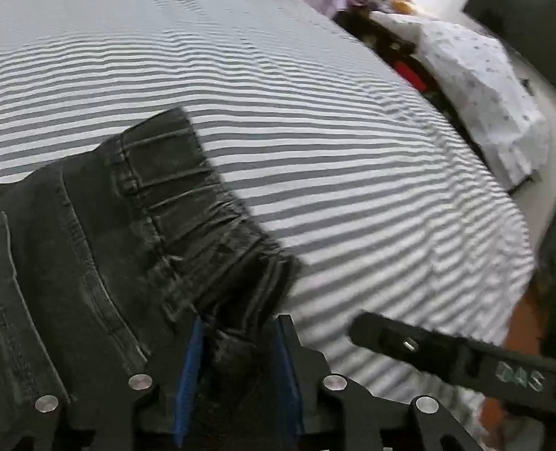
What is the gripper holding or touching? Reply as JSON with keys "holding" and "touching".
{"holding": null, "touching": null}
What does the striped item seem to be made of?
Woven fabric
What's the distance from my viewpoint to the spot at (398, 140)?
45.3 cm
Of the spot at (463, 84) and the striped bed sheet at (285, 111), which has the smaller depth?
the striped bed sheet at (285, 111)
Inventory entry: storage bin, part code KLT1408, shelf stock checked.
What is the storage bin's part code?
The storage bin's part code is KLT1408.
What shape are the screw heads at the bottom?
Round
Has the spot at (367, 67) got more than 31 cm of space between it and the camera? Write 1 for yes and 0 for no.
1
